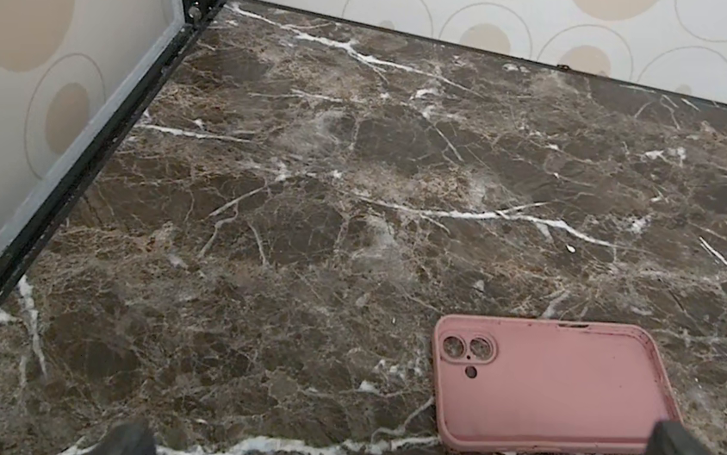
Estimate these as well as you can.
The pink phone case at (554, 382) appears at a camera distance of 14.7 inches.
Point (359, 259) lies at roughly 16.5 inches from the camera.
Weighing point (667, 452) against point (559, 358) for camera distance, the nearer is point (667, 452).
The distance between the lens and point (203, 148) is 18.5 inches.
